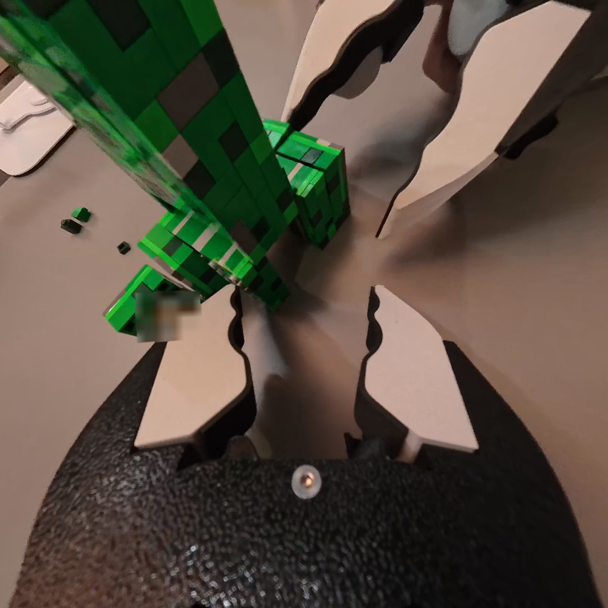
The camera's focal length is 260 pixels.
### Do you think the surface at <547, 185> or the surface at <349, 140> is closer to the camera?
the surface at <547, 185>

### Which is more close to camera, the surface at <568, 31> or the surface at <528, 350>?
the surface at <568, 31>

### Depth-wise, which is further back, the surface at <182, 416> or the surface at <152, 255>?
the surface at <152, 255>

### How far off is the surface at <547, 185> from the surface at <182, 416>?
approx. 8.3 inches

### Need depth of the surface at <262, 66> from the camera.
approx. 9.5 inches

